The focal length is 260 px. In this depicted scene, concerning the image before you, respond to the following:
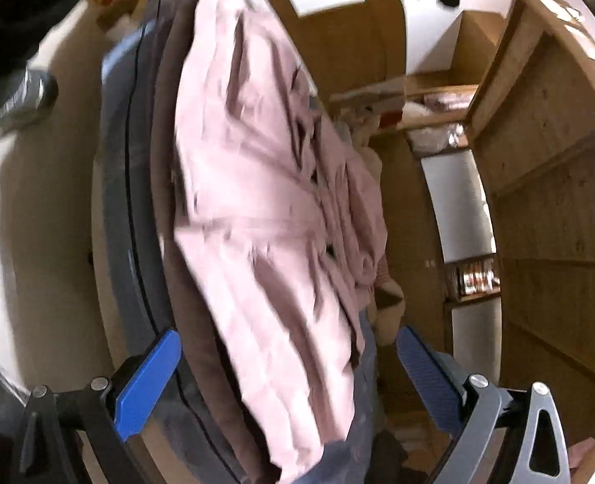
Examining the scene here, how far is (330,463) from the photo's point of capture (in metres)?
0.318

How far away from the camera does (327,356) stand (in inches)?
7.60

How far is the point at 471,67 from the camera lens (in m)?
1.834

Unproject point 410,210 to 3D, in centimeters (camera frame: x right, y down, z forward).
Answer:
(70.0, -20.0, 149.0)

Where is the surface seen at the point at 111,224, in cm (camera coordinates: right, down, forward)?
(-13.5, -1.5, 15.3)

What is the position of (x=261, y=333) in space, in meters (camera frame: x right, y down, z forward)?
(-0.024, 0.061, 0.165)

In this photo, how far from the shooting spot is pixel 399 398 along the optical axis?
143.6 centimetres

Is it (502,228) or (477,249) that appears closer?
(502,228)

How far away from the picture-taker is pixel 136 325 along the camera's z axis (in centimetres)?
14.9

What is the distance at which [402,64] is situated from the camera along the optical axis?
0.854 meters

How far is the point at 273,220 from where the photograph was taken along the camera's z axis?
9.97 inches

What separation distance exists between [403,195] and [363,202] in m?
1.160

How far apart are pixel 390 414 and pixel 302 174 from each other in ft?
5.953

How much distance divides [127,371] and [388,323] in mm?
1258

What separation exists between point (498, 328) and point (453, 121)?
141.6cm

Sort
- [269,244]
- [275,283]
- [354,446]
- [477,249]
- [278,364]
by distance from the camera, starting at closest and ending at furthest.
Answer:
[278,364], [275,283], [269,244], [354,446], [477,249]

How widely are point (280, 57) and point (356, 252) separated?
1.237 feet

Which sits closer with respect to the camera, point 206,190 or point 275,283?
point 206,190

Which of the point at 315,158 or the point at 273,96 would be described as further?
the point at 315,158

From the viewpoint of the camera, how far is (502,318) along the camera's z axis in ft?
4.055

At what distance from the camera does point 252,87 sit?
202 millimetres

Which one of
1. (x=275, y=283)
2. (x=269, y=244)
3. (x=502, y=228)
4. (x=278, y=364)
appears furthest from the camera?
(x=502, y=228)

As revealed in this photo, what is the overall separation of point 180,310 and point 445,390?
0.150 meters
